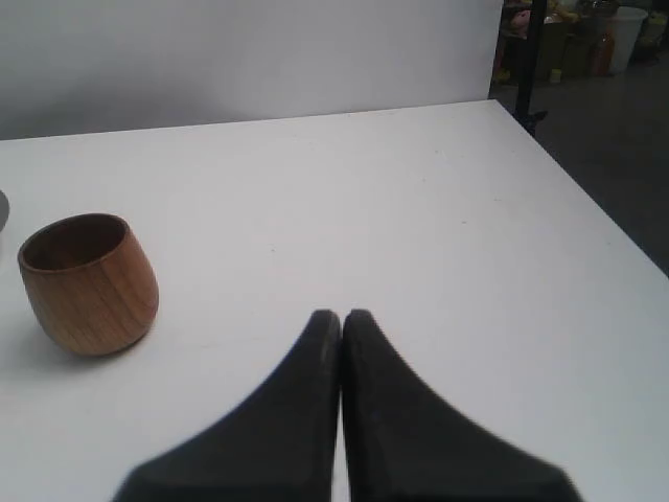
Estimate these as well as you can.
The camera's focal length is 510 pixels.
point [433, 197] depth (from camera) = 51 cm
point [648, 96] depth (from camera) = 287 cm
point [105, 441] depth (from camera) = 30 cm
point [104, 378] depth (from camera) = 33 cm
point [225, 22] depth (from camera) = 66 cm
